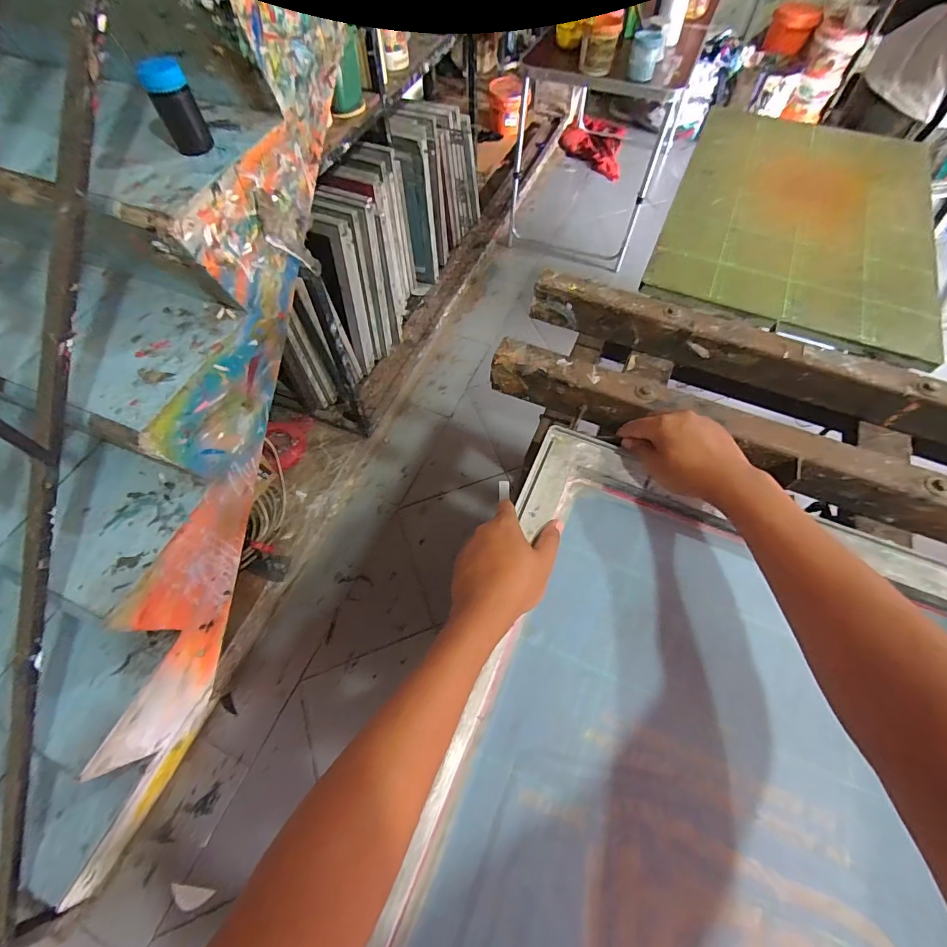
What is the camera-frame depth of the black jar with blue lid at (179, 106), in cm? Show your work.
Edge pixels: (149, 57), (205, 153)
Real size across the view ≈ 17.7 cm
Size in pixels = sqrt((205 - 149)^2 + (153 - 57)^2) = 111 px
Focal length ≈ 440 px
Distance = focal length * real size / size in pixels = 440 * 17.7 / 111 = 70.2 cm
